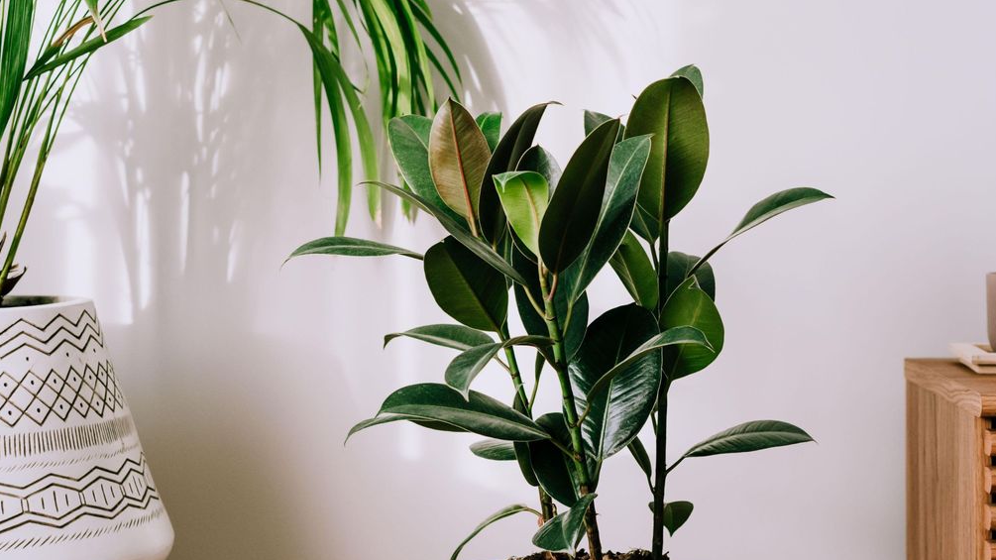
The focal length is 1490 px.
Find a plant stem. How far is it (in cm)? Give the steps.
Location: (660, 403)
Edge pixels: (658, 559), (665, 221)
Apparent size = √((665 − 658)² + (559 − 221)²) = 338 px
Actual size ≈ 28.2 cm
Distance = focal length × actual size / apparent size = 1490 × 28.2 / 338 = 124.3 cm
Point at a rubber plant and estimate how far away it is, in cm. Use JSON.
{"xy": [547, 286], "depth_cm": 114.7}
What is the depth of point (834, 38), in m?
1.56
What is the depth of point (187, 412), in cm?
159.9
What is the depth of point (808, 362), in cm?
157.6
